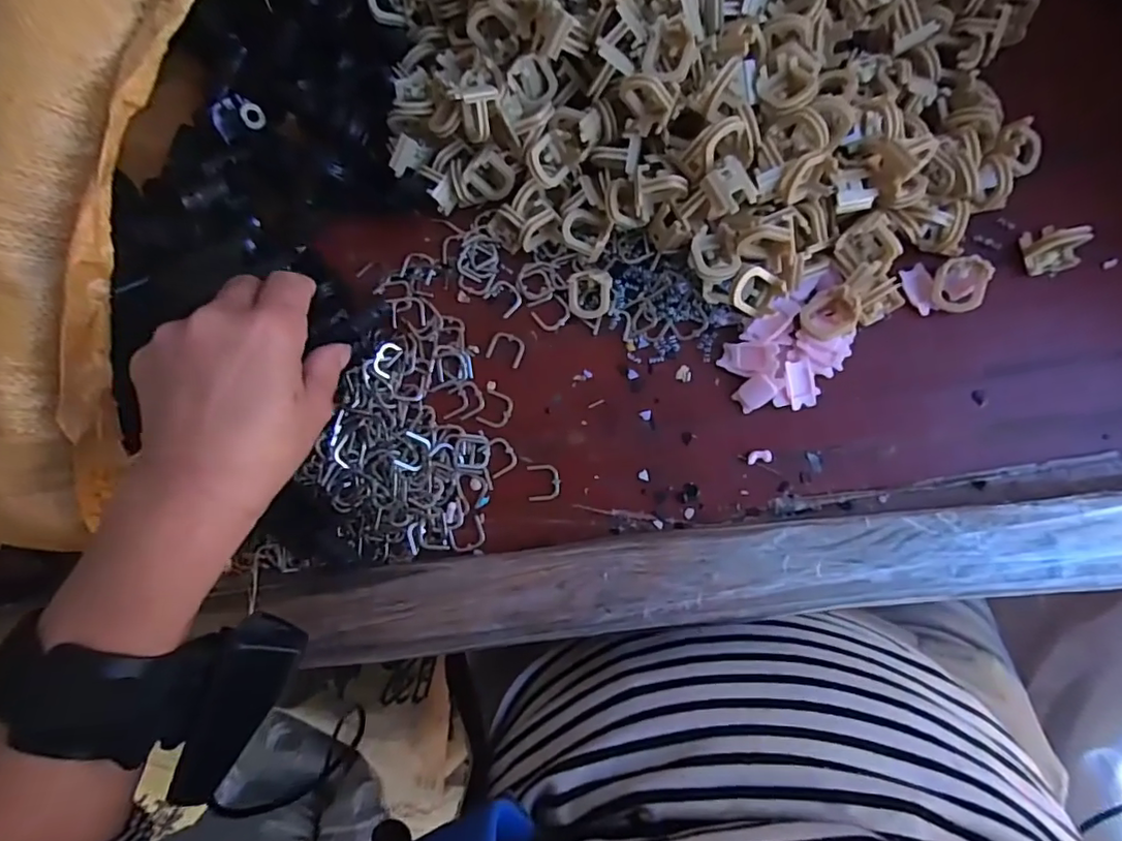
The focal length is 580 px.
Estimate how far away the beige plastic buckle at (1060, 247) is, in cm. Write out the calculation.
Edges: (1022, 255), (1093, 236)
True size ≈ 3.5 cm
Size in pixels = sqrt((1093 - 1022)^2 + (255 - 236)^2) = 73 px
Distance = focal length * true size / size in pixels = 580 * 3.5 / 73 = 27.8 cm
